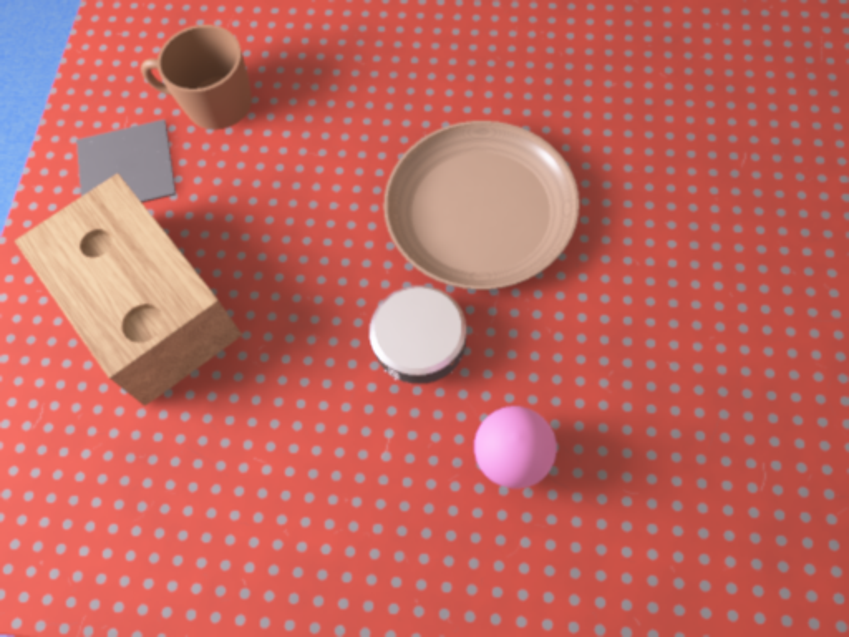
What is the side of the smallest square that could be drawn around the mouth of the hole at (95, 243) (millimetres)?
29
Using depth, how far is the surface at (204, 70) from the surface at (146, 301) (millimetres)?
306
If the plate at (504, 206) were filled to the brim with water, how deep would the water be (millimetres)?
18
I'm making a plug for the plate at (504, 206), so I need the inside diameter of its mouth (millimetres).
180
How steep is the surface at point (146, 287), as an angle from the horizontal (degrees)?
0
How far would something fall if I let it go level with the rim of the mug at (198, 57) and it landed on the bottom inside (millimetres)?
67
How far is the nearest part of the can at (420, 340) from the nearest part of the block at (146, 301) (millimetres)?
125
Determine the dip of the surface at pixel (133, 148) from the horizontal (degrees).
0
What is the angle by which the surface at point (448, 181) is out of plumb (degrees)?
90
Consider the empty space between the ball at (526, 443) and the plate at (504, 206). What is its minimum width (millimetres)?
119
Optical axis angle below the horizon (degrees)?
67
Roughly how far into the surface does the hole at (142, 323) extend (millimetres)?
9
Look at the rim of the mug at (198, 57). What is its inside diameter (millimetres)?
78
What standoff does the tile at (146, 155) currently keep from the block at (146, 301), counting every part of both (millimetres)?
17
